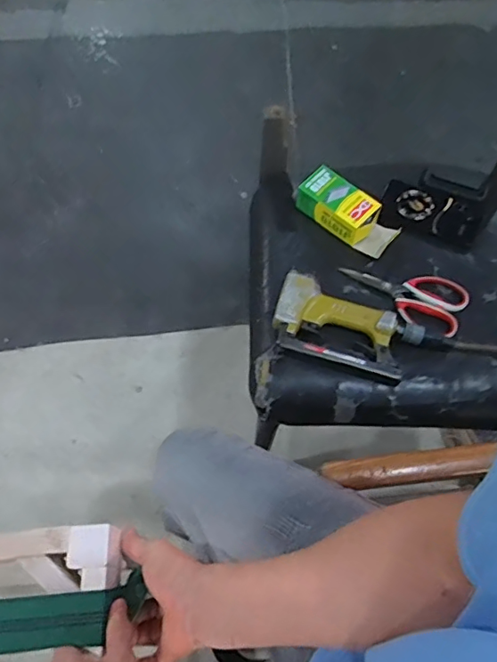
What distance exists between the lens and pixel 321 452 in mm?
1120

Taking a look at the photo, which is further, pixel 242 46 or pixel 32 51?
pixel 32 51

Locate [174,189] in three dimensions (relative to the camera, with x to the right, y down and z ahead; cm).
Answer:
(-20.9, -39.9, 149.0)

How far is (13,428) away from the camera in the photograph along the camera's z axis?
117.6cm

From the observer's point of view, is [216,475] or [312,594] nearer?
[312,594]

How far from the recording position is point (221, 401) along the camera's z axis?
45.44 inches

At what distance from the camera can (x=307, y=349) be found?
28.99 inches

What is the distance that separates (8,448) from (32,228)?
63.7 centimetres

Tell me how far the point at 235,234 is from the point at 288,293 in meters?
0.640

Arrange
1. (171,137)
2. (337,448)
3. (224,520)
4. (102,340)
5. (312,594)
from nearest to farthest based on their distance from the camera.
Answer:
(312,594) → (224,520) → (337,448) → (102,340) → (171,137)

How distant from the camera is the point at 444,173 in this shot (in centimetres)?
85.9

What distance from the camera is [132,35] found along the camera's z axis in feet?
5.776

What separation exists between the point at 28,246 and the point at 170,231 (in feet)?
1.277

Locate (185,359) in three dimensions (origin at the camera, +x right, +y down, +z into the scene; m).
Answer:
(-0.144, 0.064, 1.215)

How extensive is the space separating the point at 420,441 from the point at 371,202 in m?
0.537

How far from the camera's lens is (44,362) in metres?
1.255

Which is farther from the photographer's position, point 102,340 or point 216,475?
point 102,340

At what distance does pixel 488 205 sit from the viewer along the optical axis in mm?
844

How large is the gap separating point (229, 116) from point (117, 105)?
44.3cm

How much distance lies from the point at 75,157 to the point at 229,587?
1433 millimetres

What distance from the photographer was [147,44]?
5.602 feet

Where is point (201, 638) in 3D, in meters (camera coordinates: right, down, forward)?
(-0.041, 0.271, 0.467)

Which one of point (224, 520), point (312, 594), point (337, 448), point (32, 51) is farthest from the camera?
point (32, 51)
